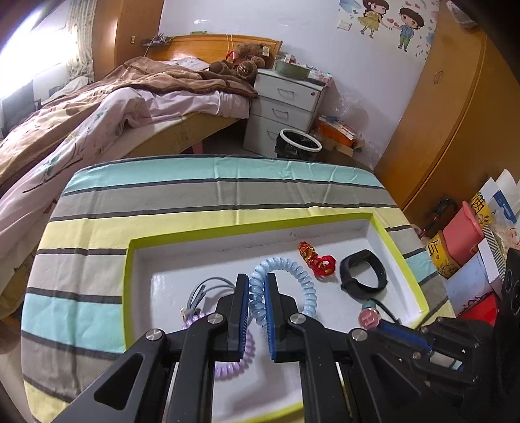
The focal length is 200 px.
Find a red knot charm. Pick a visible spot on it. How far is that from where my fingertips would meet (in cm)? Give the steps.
Where the fingertips would meet: at (257, 279), depth ≈ 13.1 cm
Red knot charm: at (317, 257), depth ≈ 19.3 cm
Forward = object depth - fingertip depth = 19.3 - 13.1 = 6.2 cm
Right of the fingertips ≈ 5.9 cm
Down from the fingertips ≈ -0.5 cm
Straight-line distance = √(forward² + right² + down²) = √(6.2² + 5.9² + (-0.5)²) = 8.6 cm
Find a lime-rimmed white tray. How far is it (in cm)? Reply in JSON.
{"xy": [399, 257], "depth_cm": 19.5}
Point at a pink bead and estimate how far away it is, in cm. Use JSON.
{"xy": [368, 316], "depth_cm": 13.1}
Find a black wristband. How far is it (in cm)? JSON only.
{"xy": [363, 275], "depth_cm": 20.5}
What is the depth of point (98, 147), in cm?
39.5
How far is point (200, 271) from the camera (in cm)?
17.2
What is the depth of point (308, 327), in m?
0.07
